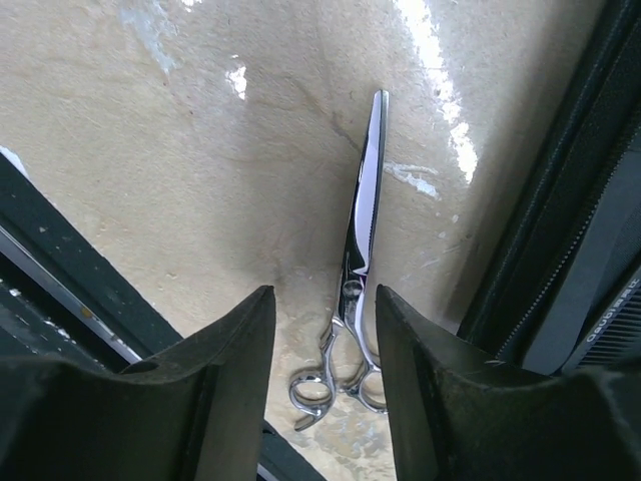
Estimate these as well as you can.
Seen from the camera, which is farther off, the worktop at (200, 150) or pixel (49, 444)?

The worktop at (200, 150)

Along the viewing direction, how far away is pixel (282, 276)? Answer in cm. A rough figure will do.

Around 16 centimeters

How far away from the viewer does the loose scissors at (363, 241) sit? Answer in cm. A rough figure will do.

Around 14 centimeters

